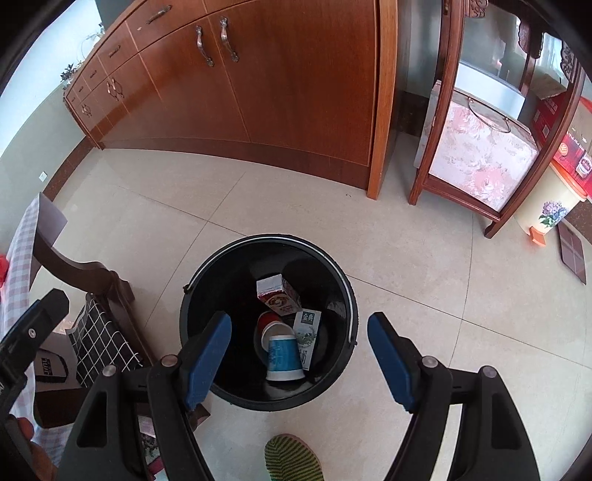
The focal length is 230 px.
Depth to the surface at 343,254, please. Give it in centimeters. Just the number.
56.8
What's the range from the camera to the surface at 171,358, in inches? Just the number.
2.8
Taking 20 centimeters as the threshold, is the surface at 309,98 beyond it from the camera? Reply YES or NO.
YES
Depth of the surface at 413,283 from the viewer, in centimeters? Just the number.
50.7
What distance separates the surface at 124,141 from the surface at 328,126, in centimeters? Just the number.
140.9
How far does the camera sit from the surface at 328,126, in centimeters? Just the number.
49.4
